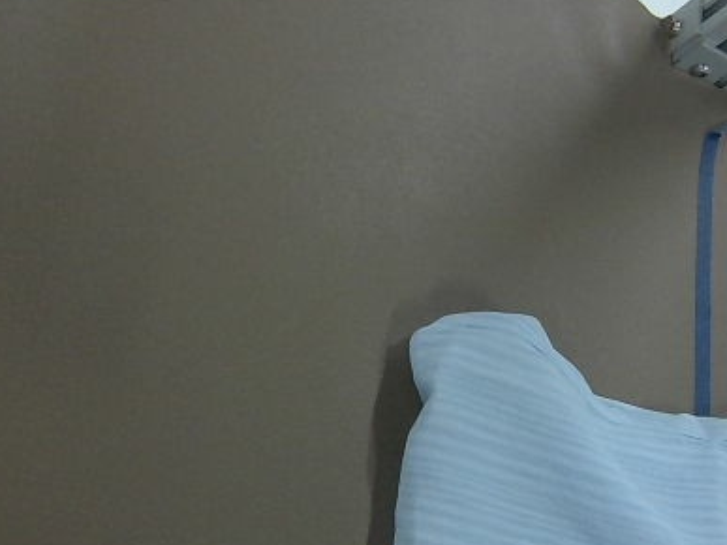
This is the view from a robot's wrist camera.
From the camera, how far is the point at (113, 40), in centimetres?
about 33.3 centimetres
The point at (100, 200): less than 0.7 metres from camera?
yes
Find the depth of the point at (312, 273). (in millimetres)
about 335 millimetres
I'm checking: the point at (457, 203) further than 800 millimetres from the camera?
no
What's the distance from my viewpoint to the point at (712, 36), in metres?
about 0.434 metres
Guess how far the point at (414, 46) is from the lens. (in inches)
about 15.4 inches
